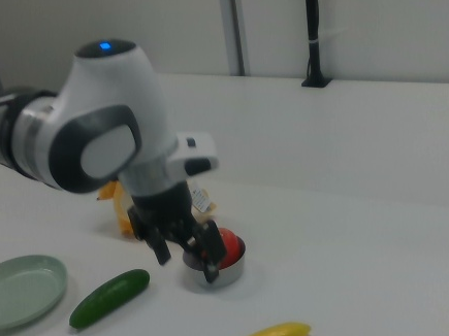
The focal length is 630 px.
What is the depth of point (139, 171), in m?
0.746
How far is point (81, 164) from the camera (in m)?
0.653
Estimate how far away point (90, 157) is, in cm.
65.7
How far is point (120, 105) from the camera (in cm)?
68.3
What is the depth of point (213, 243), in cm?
81.6
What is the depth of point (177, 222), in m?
0.818
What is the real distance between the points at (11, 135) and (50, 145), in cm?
7.2
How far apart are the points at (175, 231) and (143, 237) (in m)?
0.091
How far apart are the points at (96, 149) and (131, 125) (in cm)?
5.3
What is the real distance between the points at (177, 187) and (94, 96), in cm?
17.2
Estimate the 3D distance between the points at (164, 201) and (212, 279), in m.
0.148
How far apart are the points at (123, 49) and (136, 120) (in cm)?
7.7
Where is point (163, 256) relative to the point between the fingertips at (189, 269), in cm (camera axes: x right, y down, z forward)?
-3.9, -1.8, 1.6
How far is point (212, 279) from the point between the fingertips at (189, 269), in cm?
5.0
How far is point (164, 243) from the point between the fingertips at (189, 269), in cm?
5.3
